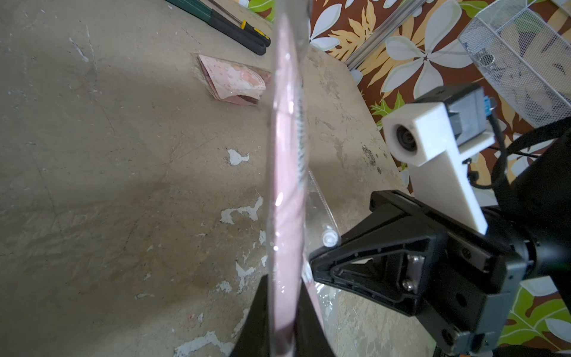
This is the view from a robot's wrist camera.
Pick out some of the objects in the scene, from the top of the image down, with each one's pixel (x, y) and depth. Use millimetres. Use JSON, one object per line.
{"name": "dark green tool", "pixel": [221, 23], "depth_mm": 324}
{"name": "yellow black tool", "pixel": [244, 25], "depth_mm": 371}
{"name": "pink plastic packet", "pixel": [235, 83], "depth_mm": 286}

